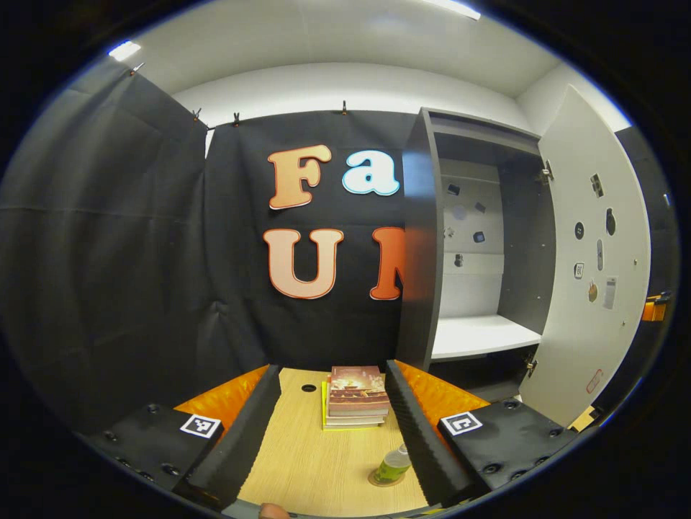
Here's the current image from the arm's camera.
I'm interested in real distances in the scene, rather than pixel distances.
The distance of the point at 327,417 from the point at 395,94 is about 2.055 m.
The z-distance from the camera to the grey cabinet at 419,245 is 0.587 m.
As far as I can tell, the point at 423,364 is 0.455 m from the camera.
